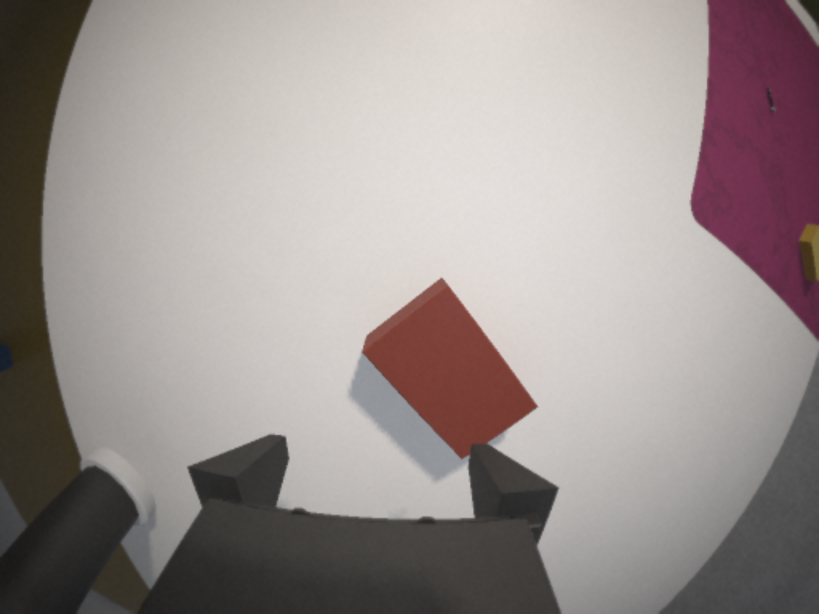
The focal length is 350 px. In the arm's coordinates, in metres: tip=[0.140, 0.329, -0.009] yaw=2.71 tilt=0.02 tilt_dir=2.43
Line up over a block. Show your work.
Block: pixel (448, 370)
Going straight down, the gripper lands at: (384, 376)
Offset right in the picture ≈ 0.034 m
Offset up in the picture ≈ 0.018 m
Picture right, in the arm's axes = (cos(yaw), sin(yaw)) = (cos(2.71), sin(2.71)) = (-0.908, 0.418)
Picture up, in the arm's axes = (-sin(yaw), cos(yaw)) = (-0.418, -0.908)
Move = offset right * picture right + offset up * picture up = 0.034 * (-0.908, 0.418) + 0.018 * (-0.418, -0.908) = (-0.038, -0.002) m
Target = tip + move = (0.140, 0.329) + (-0.038, -0.002) = (0.102, 0.327) m
Length of the move = sqrt((-0.038)^2 + (-0.002)^2) = 0.038 m
Lined up to begin with (within 0.02 m)? 0.038 >= 0.02, so no
